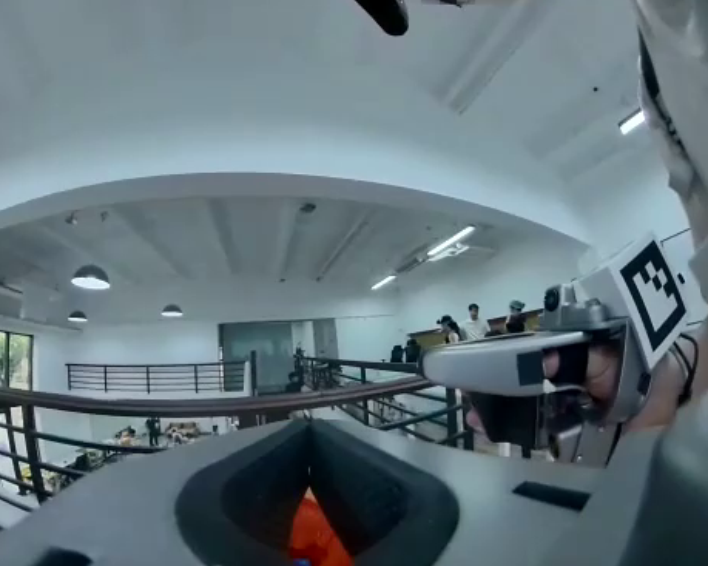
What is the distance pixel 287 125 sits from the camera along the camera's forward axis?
1375 millimetres

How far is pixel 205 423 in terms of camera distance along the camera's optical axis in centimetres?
559.5

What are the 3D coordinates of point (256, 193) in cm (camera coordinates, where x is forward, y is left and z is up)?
(131.3, 57.4, 56.3)

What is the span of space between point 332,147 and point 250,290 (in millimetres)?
5432

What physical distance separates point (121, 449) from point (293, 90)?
2.570 m

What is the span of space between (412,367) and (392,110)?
7.312 feet

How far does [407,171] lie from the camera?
1.618 meters

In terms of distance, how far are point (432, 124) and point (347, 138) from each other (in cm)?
106.0

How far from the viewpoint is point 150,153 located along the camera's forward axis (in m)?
0.969

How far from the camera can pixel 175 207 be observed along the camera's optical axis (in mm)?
3113

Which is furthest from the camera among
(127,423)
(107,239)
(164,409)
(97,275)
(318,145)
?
(127,423)

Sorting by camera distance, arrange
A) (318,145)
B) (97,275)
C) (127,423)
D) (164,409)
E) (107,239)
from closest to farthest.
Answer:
(164,409), (318,145), (97,275), (107,239), (127,423)

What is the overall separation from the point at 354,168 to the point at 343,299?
5610 mm

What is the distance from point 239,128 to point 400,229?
13.614 feet

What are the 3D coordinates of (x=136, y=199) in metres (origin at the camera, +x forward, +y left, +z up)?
(1.019, 1.285, 0.556)

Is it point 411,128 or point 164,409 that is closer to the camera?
point 164,409

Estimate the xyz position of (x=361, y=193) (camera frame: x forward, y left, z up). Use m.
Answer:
(1.530, -0.061, 0.592)

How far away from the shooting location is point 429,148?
184.5 cm

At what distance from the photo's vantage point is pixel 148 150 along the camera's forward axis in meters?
0.971

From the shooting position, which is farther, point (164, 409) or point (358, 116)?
point (358, 116)

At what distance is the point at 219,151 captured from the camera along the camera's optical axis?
1.130m

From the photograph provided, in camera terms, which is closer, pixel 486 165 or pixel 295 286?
pixel 486 165

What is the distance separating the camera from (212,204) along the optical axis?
336.3 cm
